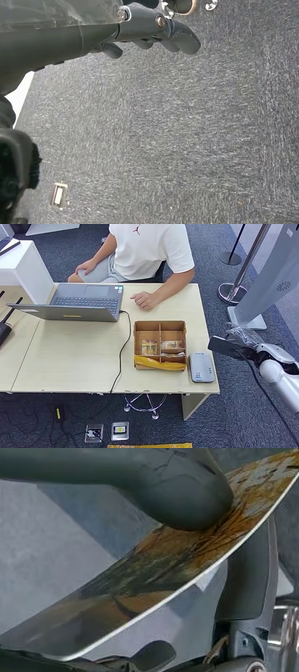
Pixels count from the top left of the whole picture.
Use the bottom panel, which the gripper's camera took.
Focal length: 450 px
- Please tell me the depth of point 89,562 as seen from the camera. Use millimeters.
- 1764mm
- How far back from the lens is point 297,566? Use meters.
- 1.409m
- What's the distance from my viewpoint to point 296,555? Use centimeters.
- 136.7cm
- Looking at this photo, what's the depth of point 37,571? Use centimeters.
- 192.7cm
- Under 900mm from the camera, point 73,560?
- Nope
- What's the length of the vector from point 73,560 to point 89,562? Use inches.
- 2.8in
